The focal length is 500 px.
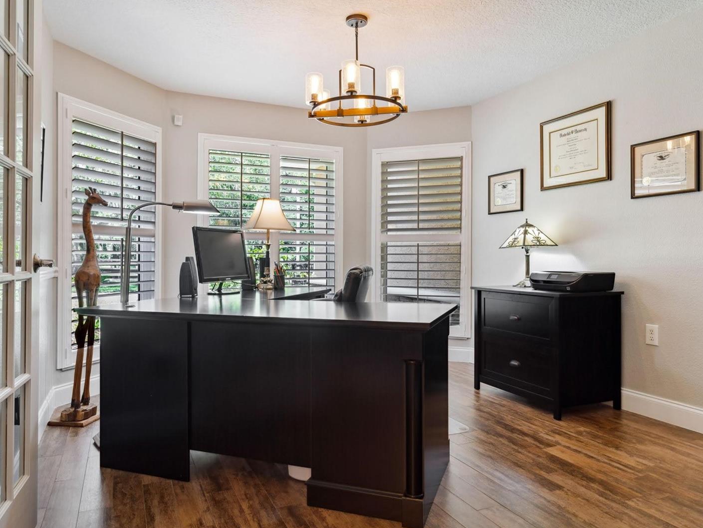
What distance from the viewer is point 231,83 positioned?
13.4 ft

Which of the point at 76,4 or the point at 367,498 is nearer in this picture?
the point at 367,498

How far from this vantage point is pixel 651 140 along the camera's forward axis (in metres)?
3.11

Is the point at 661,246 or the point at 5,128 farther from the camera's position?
the point at 661,246

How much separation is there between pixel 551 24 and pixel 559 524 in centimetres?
277

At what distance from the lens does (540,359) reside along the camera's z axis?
10.5 feet

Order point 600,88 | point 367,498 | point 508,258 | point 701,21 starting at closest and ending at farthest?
point 367,498 < point 701,21 < point 600,88 < point 508,258

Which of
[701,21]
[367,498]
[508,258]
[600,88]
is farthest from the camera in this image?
[508,258]

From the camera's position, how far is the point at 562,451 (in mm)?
2544

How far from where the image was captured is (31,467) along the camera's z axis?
5.44 ft

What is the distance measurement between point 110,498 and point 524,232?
3.08 meters

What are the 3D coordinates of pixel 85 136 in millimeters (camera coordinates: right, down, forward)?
(-1877, -902, 3505)

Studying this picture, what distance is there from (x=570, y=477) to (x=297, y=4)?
2.81m

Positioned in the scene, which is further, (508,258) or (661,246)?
(508,258)

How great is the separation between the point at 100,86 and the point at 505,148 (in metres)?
3.28

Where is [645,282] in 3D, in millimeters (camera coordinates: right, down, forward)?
(1868, 120, 3157)

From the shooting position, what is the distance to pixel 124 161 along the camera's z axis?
150 inches

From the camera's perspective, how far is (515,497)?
2.05 metres

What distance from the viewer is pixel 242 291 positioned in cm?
346

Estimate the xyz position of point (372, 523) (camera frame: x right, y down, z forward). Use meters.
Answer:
(0.08, 0.97, 1.86)

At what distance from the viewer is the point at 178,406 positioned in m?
2.21

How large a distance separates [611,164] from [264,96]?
2866mm

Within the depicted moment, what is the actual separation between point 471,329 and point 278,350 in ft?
9.83
